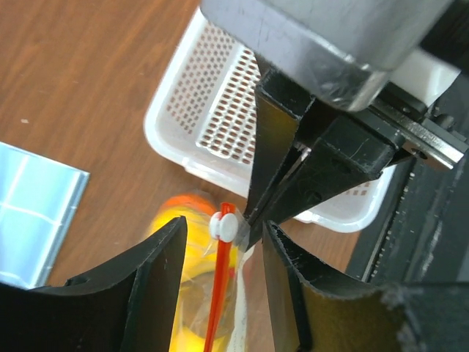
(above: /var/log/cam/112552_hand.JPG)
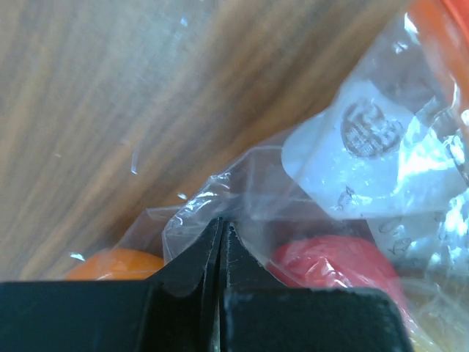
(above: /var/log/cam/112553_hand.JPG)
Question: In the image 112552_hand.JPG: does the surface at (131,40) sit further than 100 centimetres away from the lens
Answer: No

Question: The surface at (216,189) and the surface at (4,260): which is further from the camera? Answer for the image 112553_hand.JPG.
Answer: surface at (4,260)

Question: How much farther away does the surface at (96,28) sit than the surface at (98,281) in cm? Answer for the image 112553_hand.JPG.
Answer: 6.7

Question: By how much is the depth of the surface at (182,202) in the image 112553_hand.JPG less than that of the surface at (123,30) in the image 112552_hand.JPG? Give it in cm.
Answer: 27.8

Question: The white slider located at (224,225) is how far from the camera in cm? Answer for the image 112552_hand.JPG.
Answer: 15.4

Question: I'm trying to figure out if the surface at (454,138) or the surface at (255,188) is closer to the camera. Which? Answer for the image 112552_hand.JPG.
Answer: surface at (454,138)

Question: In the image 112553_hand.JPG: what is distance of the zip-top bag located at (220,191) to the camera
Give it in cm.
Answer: 13.7

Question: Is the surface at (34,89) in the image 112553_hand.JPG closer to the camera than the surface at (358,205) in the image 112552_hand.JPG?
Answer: Yes

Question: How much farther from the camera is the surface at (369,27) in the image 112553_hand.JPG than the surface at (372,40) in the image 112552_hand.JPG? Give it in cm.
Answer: 5.1

